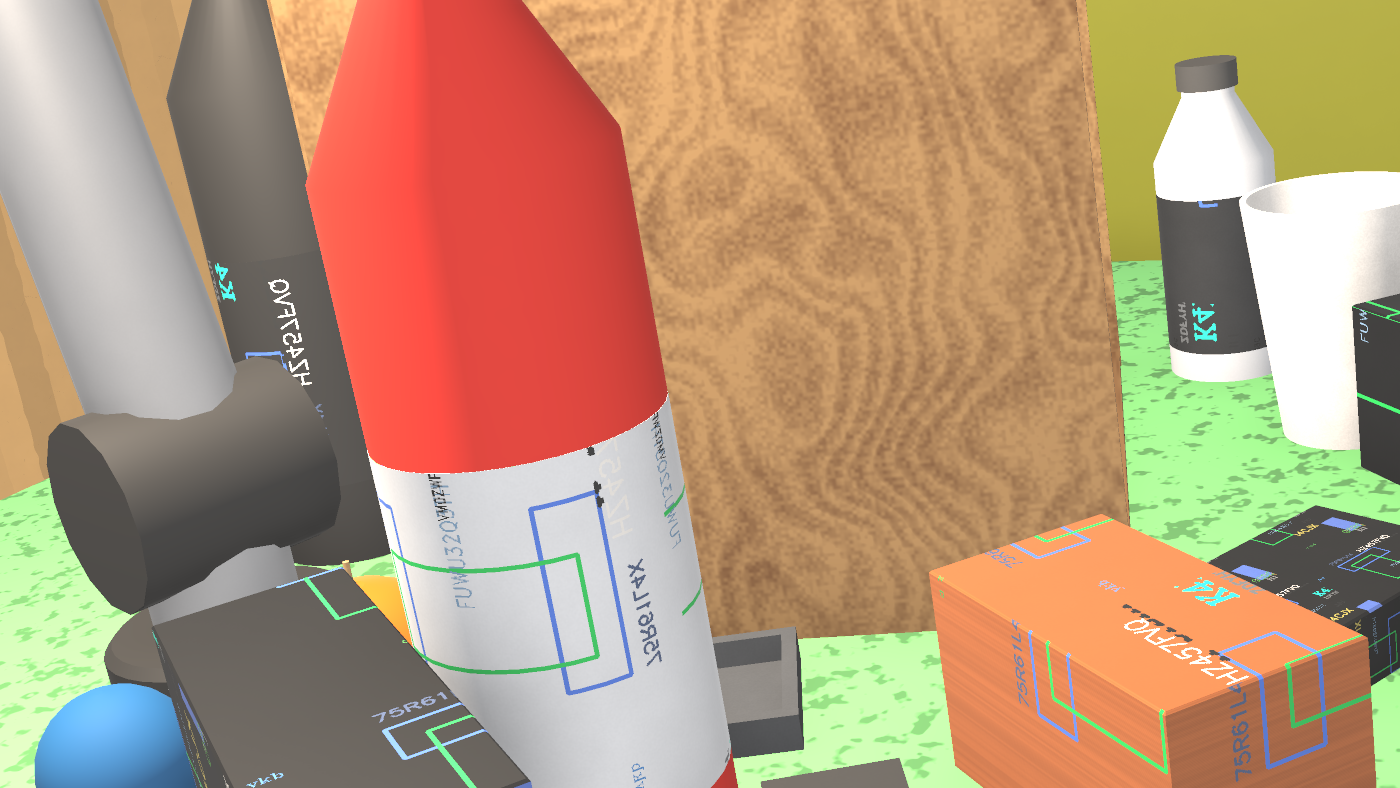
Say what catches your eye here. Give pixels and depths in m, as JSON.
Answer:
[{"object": "bottle", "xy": [1210, 225], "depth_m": 0.879}, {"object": "cup", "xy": [1321, 290], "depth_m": 0.762}]

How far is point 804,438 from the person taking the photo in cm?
66.9

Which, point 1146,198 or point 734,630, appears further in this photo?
point 1146,198

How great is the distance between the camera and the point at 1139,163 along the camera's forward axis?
1.153m

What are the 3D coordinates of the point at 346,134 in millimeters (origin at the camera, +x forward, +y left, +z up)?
(457, 92, 68)

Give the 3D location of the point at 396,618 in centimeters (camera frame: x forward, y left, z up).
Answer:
(64.4, 11.1, -8.2)

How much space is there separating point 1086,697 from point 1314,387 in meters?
0.351

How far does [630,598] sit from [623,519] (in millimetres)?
23

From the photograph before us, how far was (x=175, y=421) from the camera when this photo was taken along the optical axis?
0.677m

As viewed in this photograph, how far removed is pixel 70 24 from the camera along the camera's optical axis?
0.672 m

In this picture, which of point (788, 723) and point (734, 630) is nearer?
point (788, 723)

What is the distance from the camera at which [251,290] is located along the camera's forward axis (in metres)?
0.823

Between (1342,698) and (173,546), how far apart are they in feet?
1.379

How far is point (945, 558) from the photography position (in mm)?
673

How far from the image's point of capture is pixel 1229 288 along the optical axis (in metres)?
0.886

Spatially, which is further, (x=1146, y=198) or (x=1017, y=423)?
(x=1146, y=198)

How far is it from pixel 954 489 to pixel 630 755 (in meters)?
0.214

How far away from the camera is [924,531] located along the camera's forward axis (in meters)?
0.671
